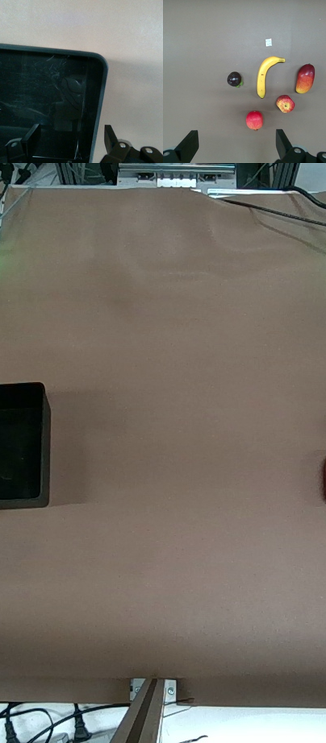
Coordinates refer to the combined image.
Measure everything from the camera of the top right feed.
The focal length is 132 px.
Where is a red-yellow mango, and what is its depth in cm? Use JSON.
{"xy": [305, 78], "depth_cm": 50.1}
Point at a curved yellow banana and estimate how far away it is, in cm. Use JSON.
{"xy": [263, 75], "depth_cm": 54.0}
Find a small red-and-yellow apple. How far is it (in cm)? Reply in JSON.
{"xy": [285, 103], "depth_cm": 52.6}
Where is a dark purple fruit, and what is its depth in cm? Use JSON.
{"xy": [234, 78], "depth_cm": 54.3}
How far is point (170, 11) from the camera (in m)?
0.578
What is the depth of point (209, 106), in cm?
63.1
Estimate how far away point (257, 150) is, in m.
0.640
